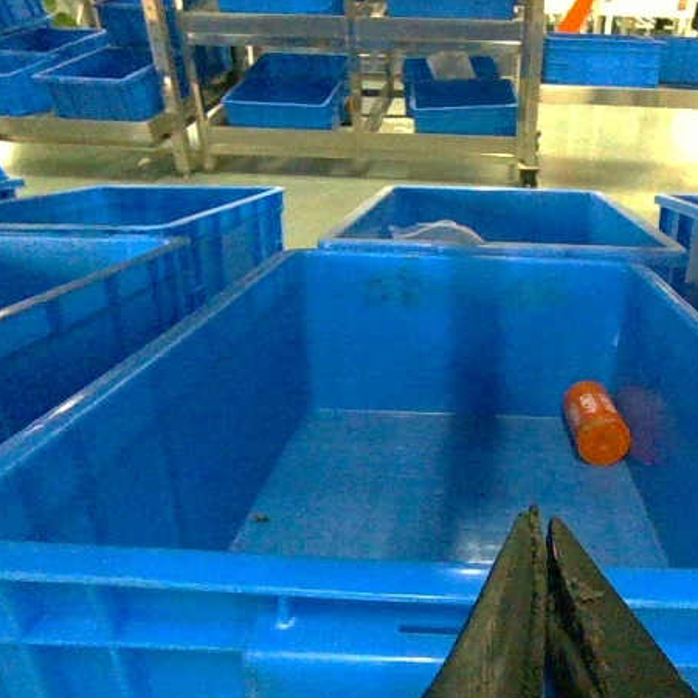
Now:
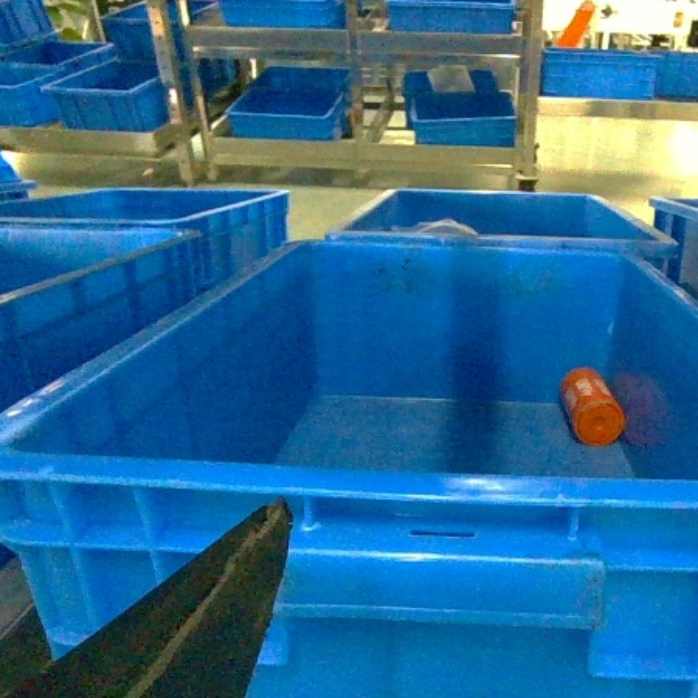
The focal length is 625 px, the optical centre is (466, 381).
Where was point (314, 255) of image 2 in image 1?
[305, 266]
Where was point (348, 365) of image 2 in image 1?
[342, 378]
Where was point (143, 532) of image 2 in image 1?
[100, 627]
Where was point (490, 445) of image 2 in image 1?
[490, 466]
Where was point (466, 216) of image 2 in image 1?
[465, 215]
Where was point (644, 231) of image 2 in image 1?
[650, 236]
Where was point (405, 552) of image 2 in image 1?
[393, 656]
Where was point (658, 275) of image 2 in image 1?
[666, 288]
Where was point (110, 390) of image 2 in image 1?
[75, 442]
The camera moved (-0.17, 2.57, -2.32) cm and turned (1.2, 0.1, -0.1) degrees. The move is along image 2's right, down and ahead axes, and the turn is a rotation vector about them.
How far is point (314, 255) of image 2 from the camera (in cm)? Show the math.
In image 1: (305, 266)
Lens distortion: small
With the camera's turn undone = (305, 266) rotated by (-1.2, -0.1, 0.1) degrees = (305, 279)
Shift in y = 279 - 255 = 24 px
Pixels from centre = 279 - 381 = -102 px
Depth = (focal length × move down - pixels from centre × move ahead) / shift = (625 × 2.57 - (-102) × (-2.32)) / 24 = (1606.25 - 236.64) / 24 = 1369.61 / 24 = 57.1 cm
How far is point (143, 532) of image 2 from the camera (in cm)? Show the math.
In image 1: (100, 627)
Lens distortion: small
With the camera's turn undone = (100, 627) rotated by (-1.2, -0.1, 0.1) degrees = (95, 642)
Shift in y = 642 - 532 = 110 px
Pixels from centre = 642 - 381 = 261 px
Depth = (focal length × move down - pixels from centre × move ahead) / shift = (625 × 2.57 - 261 × (-2.32)) / 110 = (1606.25 - (-605.52)) / 110 = 2211.77 / 110 = 20.1 cm
